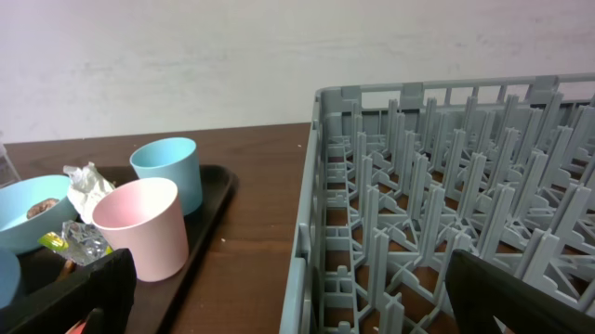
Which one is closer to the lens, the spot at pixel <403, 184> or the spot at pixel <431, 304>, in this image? The spot at pixel <431, 304>
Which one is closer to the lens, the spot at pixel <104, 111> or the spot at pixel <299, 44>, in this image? The spot at pixel <299, 44>
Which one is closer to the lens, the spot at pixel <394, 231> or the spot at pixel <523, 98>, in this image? The spot at pixel <394, 231>
